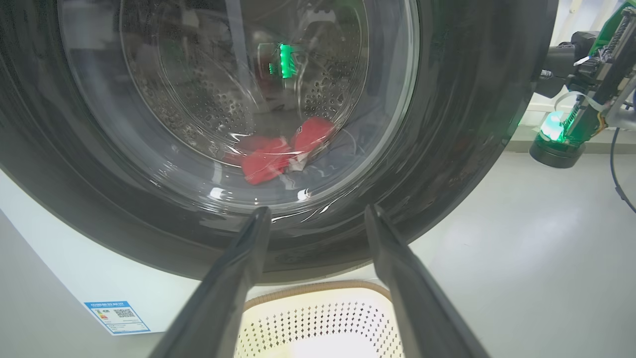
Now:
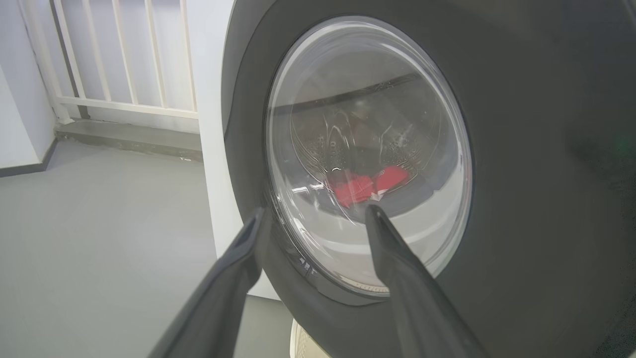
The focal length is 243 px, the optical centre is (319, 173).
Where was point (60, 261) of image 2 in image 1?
out of view
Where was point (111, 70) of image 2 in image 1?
out of view
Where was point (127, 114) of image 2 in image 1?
out of view
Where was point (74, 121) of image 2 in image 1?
out of view
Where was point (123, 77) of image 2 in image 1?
out of view
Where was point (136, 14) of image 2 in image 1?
out of view
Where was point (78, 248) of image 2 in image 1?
out of view
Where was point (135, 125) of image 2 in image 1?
out of view
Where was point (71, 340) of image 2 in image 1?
out of view
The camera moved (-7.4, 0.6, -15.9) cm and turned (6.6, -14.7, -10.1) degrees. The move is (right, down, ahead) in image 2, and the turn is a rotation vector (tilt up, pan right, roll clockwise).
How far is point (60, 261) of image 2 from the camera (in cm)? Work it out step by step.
In image 1: out of view, so can't triangulate
Depth ≈ 68.2 cm
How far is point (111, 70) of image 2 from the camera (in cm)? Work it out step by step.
In image 1: out of view, so can't triangulate
Depth ≈ 103.3 cm
